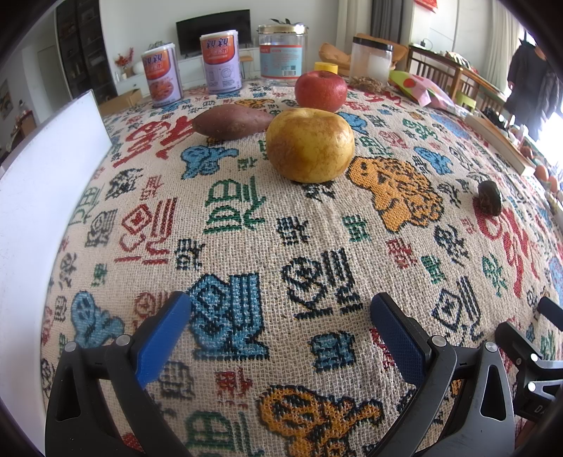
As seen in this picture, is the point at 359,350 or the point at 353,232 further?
the point at 353,232

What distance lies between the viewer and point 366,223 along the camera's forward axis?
14.1 centimetres

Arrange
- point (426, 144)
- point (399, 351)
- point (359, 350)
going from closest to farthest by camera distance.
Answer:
1. point (399, 351)
2. point (359, 350)
3. point (426, 144)

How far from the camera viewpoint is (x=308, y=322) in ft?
0.338

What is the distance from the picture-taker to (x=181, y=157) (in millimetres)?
193

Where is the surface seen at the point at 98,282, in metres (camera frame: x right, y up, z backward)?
(-0.129, -0.036, -0.112)

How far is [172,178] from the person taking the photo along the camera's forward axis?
17.4 cm

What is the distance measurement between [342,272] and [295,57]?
0.362 m

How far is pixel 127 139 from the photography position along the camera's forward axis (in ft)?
0.777

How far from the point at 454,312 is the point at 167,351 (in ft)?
0.528

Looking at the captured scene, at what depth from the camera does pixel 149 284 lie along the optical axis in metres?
0.114

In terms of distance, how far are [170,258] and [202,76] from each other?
2630mm

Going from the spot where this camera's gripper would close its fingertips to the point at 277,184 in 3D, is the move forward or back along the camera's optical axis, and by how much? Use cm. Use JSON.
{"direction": "forward", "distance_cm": 3.3}

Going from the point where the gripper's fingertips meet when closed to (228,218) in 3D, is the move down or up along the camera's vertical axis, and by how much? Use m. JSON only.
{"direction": "up", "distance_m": 0.045}

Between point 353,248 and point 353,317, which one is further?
point 353,248

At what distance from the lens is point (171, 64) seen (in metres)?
0.255

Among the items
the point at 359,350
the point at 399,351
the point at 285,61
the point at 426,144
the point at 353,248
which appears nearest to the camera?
the point at 399,351

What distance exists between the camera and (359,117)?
248 mm

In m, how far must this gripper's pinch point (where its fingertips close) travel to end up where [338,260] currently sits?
0.041

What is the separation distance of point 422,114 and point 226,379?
454mm

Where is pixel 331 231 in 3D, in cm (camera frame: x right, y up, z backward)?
(3.4, 0.1, -13.6)

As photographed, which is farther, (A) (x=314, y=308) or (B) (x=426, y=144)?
(B) (x=426, y=144)

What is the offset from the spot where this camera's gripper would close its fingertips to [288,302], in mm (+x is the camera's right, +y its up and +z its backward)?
(5, -2, 21)

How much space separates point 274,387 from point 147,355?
0.195 ft

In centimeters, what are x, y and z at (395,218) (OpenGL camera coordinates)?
(8.6, 1.1, -14.3)

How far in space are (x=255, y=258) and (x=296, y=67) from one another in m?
0.354

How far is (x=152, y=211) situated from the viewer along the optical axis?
0.151 metres
